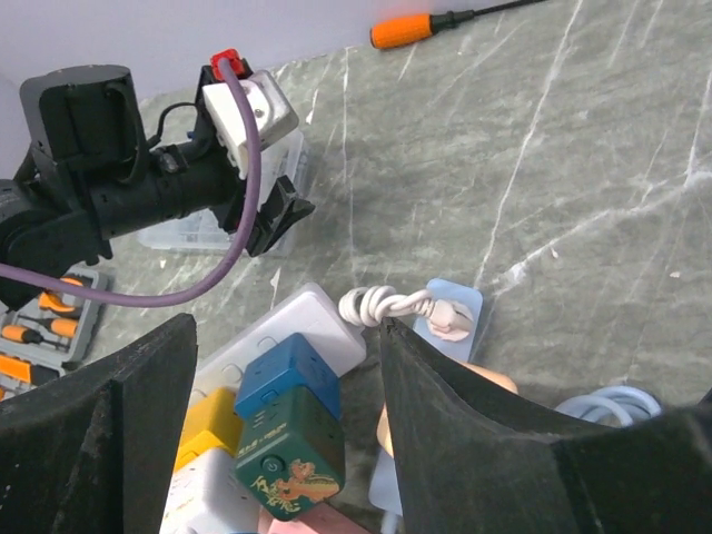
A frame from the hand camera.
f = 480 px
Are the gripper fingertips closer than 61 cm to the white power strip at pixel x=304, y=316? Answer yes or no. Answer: yes
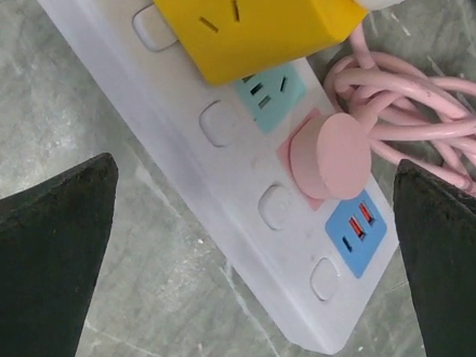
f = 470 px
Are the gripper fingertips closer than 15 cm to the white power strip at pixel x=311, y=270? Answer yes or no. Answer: yes
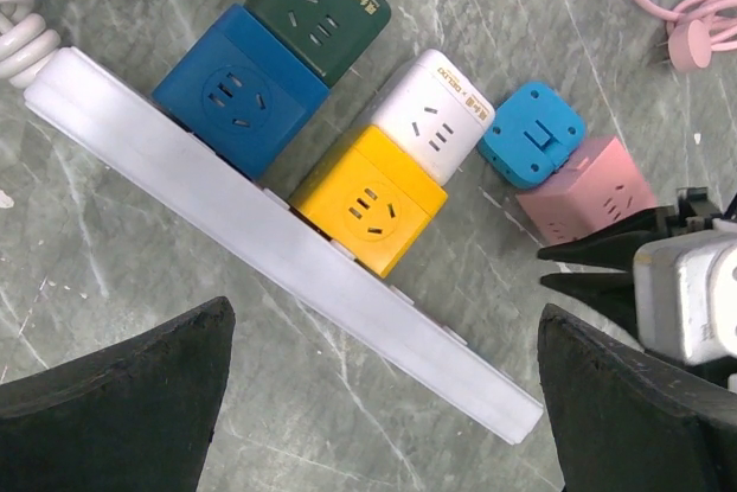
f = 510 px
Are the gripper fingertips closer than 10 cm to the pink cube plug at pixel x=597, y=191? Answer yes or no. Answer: no
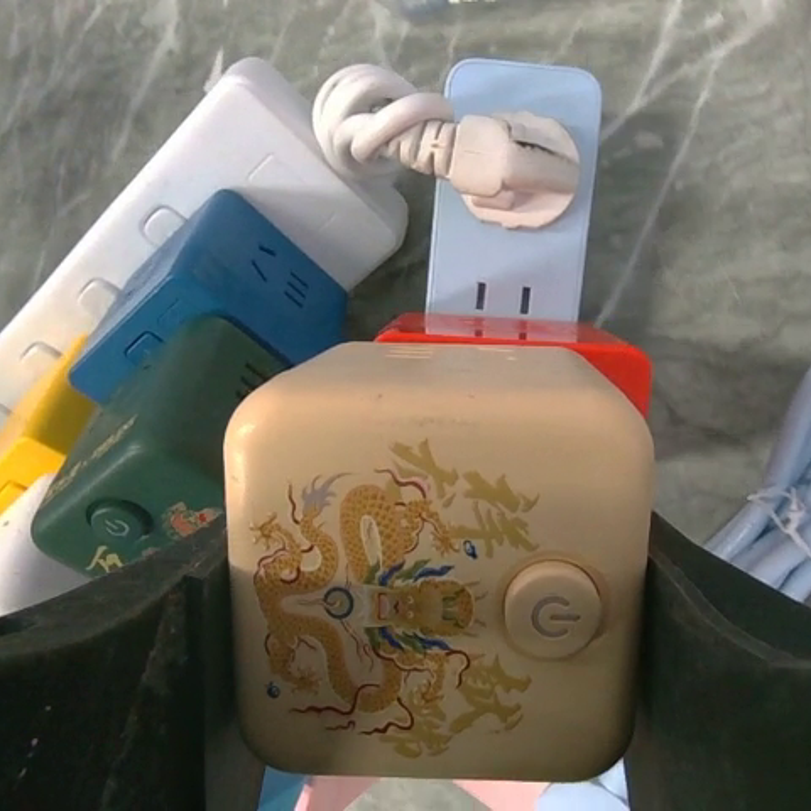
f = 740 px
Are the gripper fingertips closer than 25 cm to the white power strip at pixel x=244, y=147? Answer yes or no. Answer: yes
